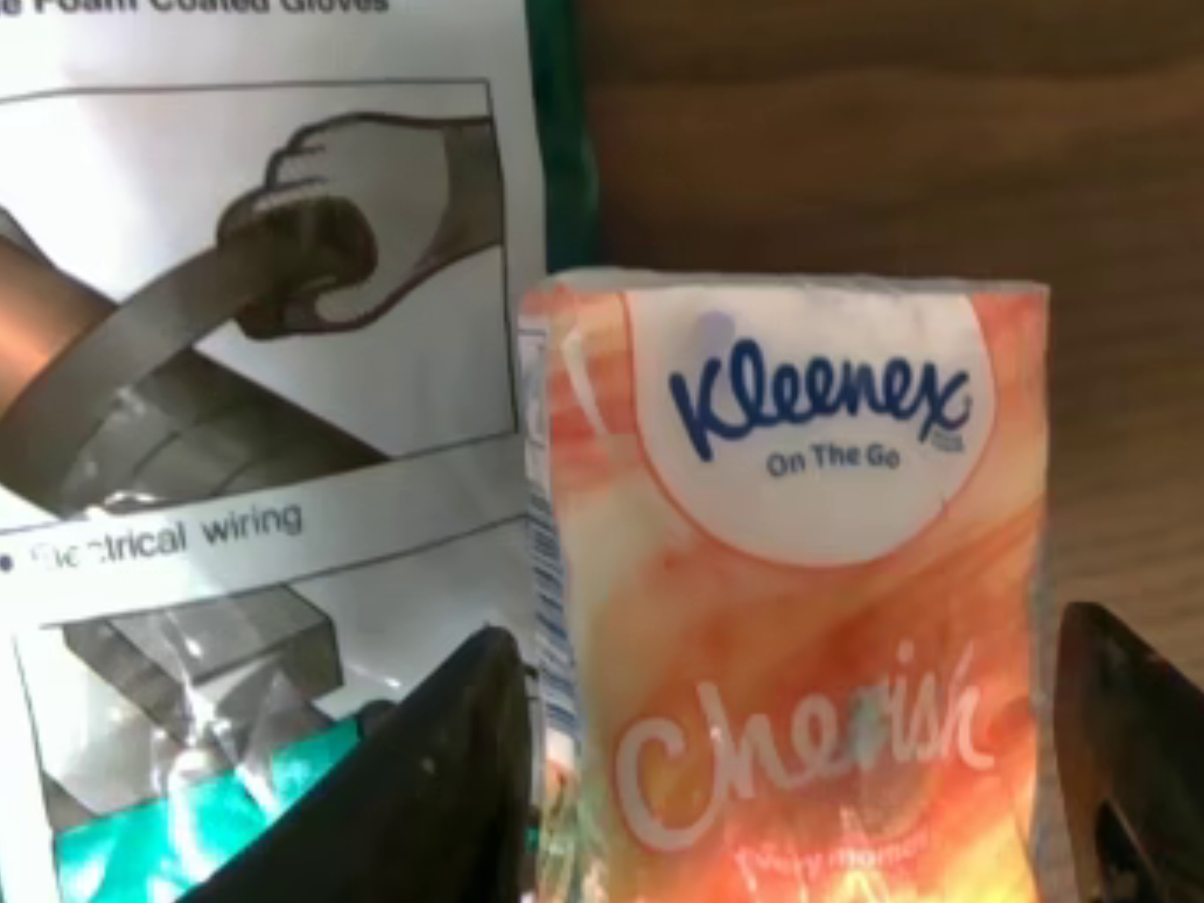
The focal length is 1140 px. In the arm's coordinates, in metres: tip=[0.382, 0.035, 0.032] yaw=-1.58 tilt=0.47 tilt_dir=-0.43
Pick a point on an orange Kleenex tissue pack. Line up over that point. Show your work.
Orange Kleenex tissue pack: at (789, 428)
Where the gripper would land: (750, 695)
Error right in the image ~ 0.003 m
Error up in the image ~ 0.024 m
Image right, in the arm's axes = (cos(yaw), sin(yaw)) = (cos(-1.58), sin(-1.58)) = (-0.009, -1.000)
Image up, in the arm's axes = (-sin(yaw), cos(yaw)) = (1.000, -0.009)
Move = error right * image right + error up * image up = 0.003 * (-0.009, -1.000) + 0.024 * (1.000, -0.009) = (0.024, -0.003) m
Target = tip + move = (0.382, 0.035) + (0.024, -0.003) = (0.406, 0.032) m
Length of the move = sqrt(0.024**2 + (-0.003)**2) = 0.024 m
Lined up before the move (within 0.02 m)? 0.024 >= 0.02, so no
